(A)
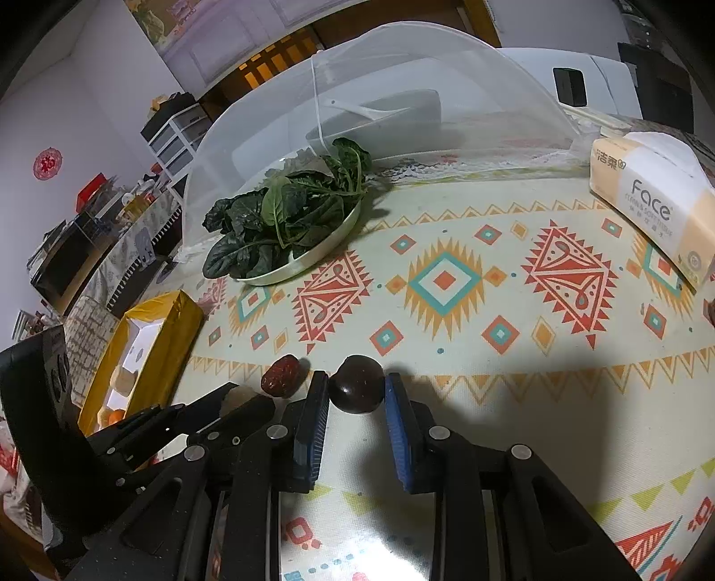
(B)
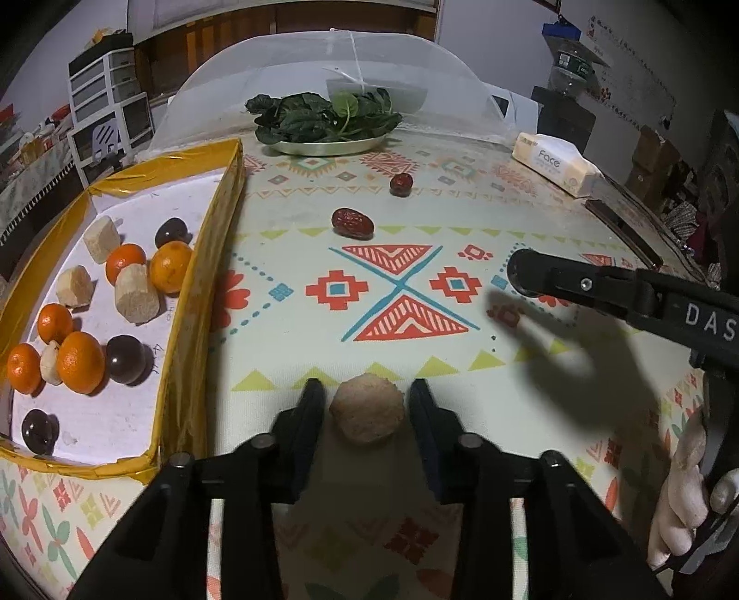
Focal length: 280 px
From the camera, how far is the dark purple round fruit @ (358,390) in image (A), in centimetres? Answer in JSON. {"answer_cm": 11.5}
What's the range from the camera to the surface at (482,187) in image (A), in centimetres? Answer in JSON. {"answer_cm": 22.8}
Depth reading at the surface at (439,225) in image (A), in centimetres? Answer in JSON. {"answer_cm": 21.8}
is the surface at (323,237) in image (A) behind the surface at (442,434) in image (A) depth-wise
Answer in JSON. {"answer": true}
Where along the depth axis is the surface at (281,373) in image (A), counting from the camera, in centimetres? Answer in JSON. {"answer_cm": 16.8}
